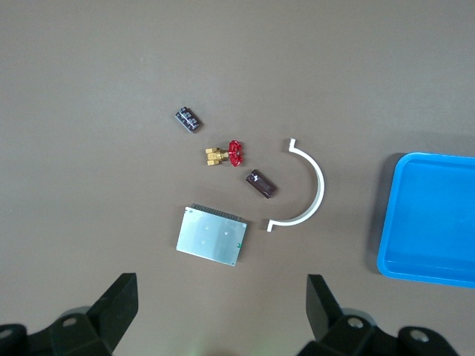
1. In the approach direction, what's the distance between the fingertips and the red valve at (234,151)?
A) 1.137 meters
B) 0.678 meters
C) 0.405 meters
C
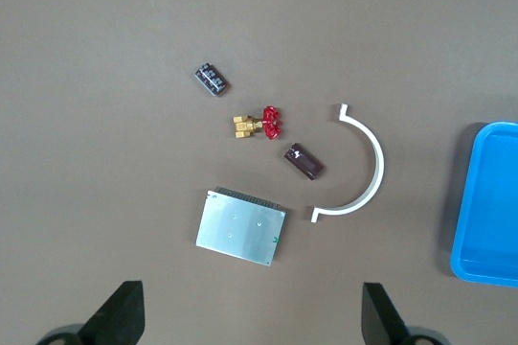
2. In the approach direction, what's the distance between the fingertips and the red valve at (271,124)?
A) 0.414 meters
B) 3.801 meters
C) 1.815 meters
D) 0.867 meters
A
